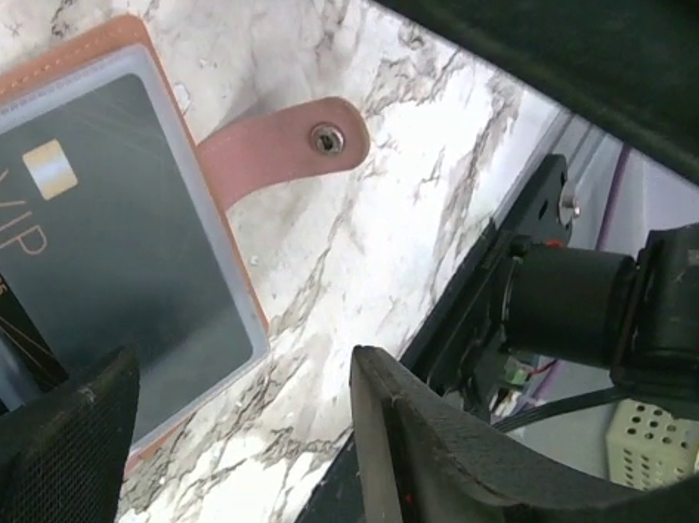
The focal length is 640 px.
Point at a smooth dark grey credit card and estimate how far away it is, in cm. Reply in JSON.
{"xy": [67, 191], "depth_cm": 13.9}
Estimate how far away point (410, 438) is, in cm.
9.1
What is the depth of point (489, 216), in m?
0.351
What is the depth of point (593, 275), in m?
0.323
